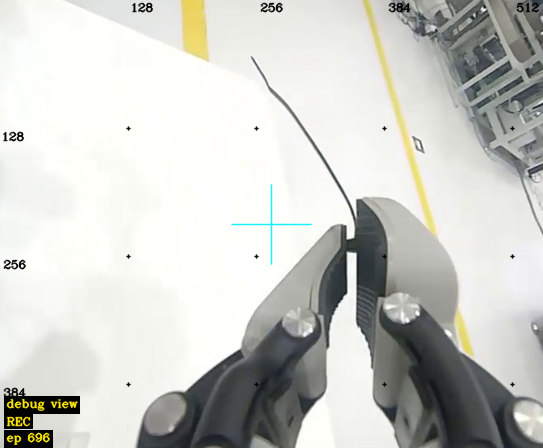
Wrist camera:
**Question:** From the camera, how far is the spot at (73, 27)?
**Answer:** 0.48 m.

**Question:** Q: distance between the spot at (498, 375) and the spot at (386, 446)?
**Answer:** 1.15 m.

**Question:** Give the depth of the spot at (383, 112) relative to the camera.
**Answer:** 2.38 m.

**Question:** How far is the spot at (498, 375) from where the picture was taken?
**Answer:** 1.99 m.

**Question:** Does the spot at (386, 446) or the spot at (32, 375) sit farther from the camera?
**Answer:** The spot at (386, 446).

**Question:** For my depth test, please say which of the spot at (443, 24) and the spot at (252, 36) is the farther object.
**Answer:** The spot at (443, 24).

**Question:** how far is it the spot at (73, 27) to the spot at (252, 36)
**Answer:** 1.55 m.

